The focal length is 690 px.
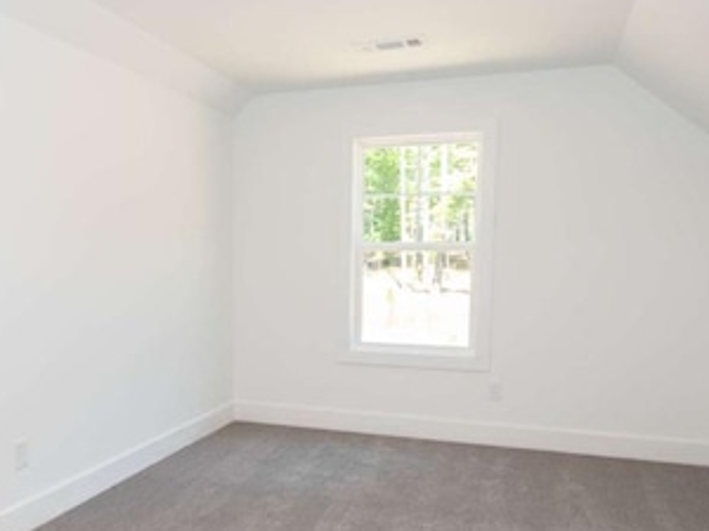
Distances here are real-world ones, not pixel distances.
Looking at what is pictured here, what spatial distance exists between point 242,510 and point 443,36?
8.67 feet

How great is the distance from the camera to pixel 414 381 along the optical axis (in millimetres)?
4820

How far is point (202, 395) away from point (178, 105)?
6.29 feet

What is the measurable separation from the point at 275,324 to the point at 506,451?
182cm

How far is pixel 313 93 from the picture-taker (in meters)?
4.93

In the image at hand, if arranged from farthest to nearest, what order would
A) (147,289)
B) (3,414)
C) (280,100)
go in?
(280,100) > (147,289) > (3,414)

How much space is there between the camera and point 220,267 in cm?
490

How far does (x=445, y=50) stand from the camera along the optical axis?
4.03 meters

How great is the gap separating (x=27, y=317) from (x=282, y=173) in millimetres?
2395

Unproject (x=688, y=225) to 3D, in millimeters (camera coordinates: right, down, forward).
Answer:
(1972, -225, 4391)

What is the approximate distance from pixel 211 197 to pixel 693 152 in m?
3.01

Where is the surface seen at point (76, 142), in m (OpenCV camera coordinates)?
(-1.36, -0.60, 3.30)

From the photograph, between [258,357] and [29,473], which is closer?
[29,473]

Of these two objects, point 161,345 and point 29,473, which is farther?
point 161,345

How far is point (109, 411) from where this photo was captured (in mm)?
3578

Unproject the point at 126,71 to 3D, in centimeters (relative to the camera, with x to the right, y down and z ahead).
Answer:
(-124, -103, 368)

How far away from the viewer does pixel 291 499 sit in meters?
3.51

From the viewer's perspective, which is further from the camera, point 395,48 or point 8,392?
point 395,48

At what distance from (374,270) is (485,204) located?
0.91 meters

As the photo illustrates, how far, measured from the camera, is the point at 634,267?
447 centimetres

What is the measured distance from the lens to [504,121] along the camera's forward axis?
4.65 metres

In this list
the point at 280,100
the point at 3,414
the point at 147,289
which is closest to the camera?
the point at 3,414

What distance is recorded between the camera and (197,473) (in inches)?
151
